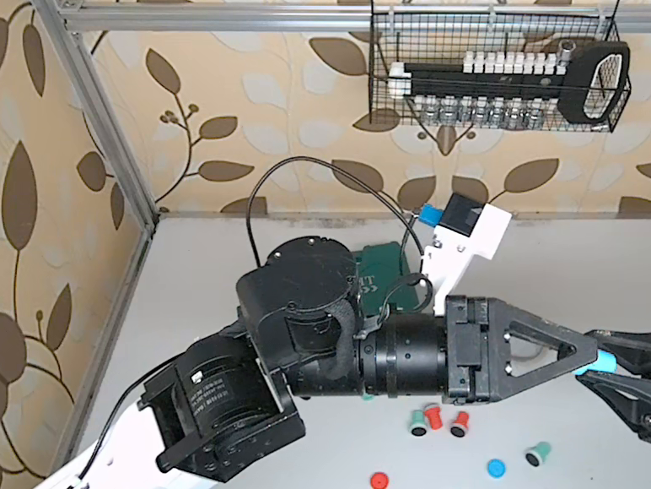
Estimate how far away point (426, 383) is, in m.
0.407
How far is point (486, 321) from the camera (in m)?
0.398
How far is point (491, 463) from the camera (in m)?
0.911
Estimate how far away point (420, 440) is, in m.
0.936
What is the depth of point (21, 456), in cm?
88.1
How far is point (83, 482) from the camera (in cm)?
38.6
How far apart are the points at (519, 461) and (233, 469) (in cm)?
61.1
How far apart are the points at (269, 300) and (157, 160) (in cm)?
94.0
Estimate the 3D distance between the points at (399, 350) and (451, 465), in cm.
56.8
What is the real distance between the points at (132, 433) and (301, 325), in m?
0.144
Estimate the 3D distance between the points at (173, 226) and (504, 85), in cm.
73.6
